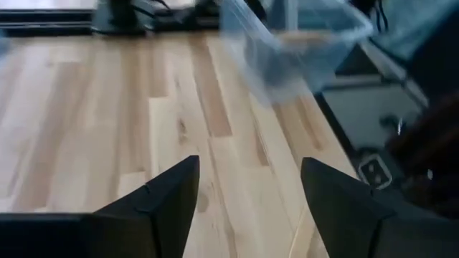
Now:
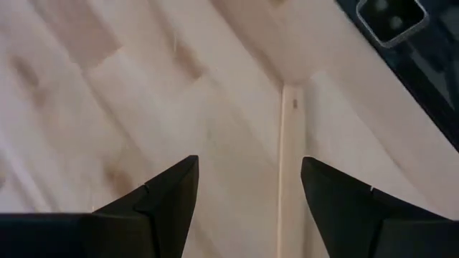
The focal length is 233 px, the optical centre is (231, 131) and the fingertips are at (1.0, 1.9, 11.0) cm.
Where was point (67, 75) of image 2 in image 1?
[200, 136]
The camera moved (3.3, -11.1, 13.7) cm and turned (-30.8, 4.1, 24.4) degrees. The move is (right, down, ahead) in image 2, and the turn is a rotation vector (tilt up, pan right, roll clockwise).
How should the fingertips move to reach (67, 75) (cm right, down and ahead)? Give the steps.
Match in image 1: (200, 136)
Lens distortion: small
With the camera's turn undone = (200, 136) rotated by (30.8, -4.1, -24.4) degrees = (154, 22)
Shift in x = 154 − 67 = 87 px
Pixels from centre = 154 − 231 = -77 px
Depth = (focal length × move right − pixels from centre × move ahead) ÷ shift = (233 × 3.3 − (-77) × 13.7) ÷ 87 = (768.9 − (-1054.9)) ÷ 87 = 1823.8 ÷ 87 = 21.0 cm
Right of the camera ≈ -15.0 cm
Down from the camera ≈ -5.0 cm
Offset = (right, down, depth) − fingertips = (-15.0, -5.0, 21.0) − (1.0, 1.9, 11.0) = (-16.0, -6.9, 10.0) cm
Is that point where the fingertips would close? no
